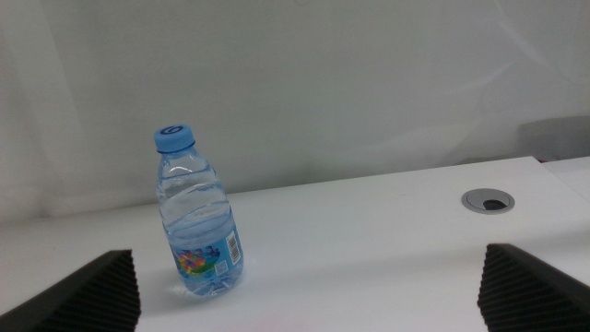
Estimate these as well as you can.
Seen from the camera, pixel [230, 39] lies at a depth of 51.6 centimetres.
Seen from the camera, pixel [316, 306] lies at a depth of 37.5 centimetres.
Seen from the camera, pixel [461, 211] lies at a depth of 47.8 centimetres.
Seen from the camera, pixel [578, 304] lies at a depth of 8.2 centimetres.
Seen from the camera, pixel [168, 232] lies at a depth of 37.9 centimetres.
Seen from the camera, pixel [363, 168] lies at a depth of 61.5 centimetres.
